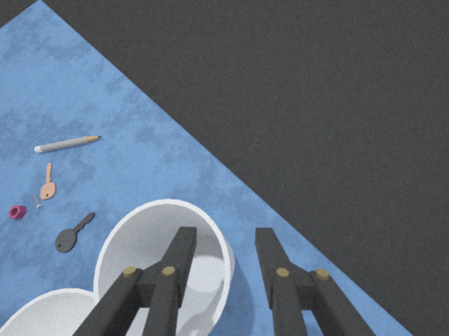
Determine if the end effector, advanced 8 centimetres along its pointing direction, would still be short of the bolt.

Yes

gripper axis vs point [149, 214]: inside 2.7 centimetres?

No

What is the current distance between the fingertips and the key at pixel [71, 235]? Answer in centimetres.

Roughly 22.8 centimetres.

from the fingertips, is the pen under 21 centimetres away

No

